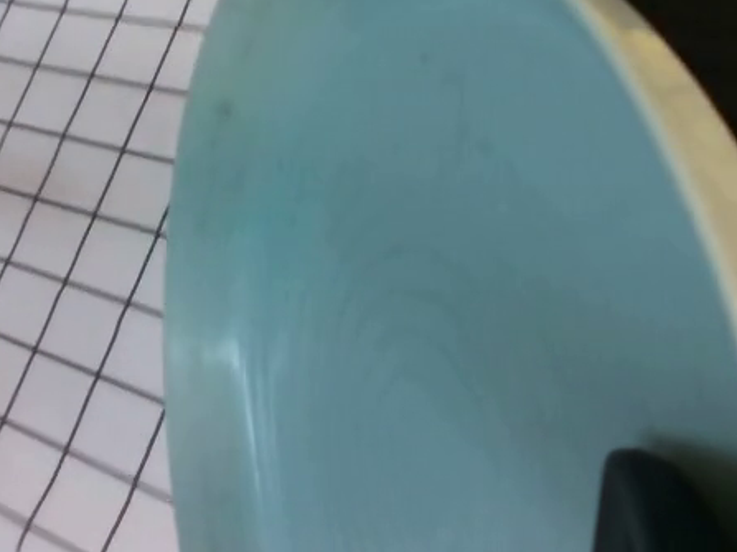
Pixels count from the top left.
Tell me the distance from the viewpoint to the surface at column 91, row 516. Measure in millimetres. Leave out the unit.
480
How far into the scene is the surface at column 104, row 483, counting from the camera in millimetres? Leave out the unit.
483
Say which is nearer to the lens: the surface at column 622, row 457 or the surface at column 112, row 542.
surface at column 622, row 457
